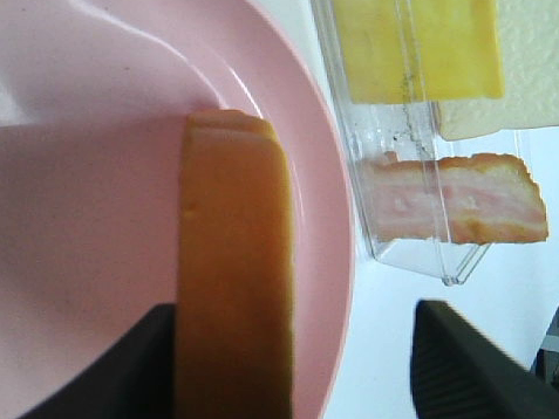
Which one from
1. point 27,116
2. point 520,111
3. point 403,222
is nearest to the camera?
point 27,116

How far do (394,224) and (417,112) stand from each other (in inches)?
2.60

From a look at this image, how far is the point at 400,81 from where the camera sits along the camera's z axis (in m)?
0.261

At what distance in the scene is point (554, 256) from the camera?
2.049 feet

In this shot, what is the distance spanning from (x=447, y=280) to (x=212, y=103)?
15.5 centimetres

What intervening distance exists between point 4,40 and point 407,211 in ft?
0.653

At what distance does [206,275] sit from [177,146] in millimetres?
129

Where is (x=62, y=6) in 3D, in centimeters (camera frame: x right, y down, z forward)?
(-6.2, -5.8, 16.8)

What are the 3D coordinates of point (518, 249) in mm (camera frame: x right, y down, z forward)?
(220, 37, 530)

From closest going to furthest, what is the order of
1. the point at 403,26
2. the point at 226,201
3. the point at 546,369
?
1. the point at 226,201
2. the point at 403,26
3. the point at 546,369

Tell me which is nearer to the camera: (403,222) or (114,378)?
(114,378)

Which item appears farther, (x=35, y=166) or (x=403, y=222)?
(x=403, y=222)

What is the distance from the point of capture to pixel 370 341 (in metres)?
0.333

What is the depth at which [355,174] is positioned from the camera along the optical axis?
307mm

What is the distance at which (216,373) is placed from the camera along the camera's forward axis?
0.083m

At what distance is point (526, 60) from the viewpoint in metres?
0.324

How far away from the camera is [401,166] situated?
0.929ft

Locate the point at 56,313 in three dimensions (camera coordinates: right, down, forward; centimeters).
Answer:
(-6.7, 3.1, 17.9)

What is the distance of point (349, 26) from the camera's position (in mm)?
269

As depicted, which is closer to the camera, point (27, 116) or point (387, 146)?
point (27, 116)

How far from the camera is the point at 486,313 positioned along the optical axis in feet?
1.565

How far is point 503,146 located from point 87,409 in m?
0.350

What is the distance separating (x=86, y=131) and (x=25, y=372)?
0.239ft
